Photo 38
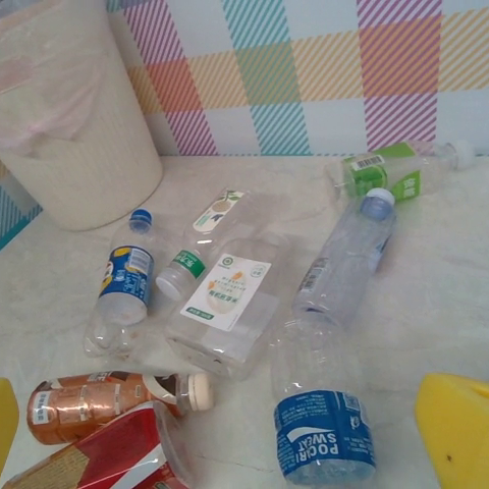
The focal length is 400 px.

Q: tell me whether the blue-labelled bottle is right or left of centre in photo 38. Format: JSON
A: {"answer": "left"}
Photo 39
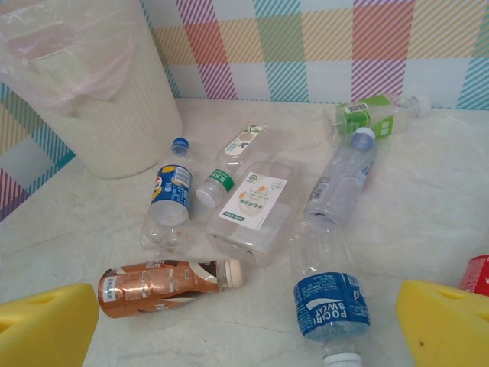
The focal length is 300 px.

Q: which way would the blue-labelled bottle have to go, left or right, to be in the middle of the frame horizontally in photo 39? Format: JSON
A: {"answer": "right"}
